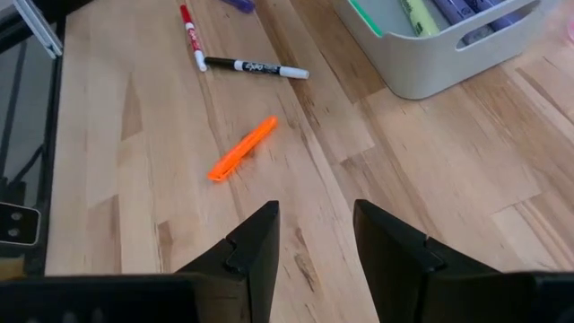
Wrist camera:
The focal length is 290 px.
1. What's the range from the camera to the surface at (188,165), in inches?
~12.0 inches.
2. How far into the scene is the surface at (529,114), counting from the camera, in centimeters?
~22.6 centimeters.
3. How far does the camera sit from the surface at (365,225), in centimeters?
~9.0 centimeters.
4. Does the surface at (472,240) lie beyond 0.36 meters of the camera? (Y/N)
N.
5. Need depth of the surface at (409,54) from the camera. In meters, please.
~0.202 meters.
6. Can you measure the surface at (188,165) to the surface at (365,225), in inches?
~9.9 inches.
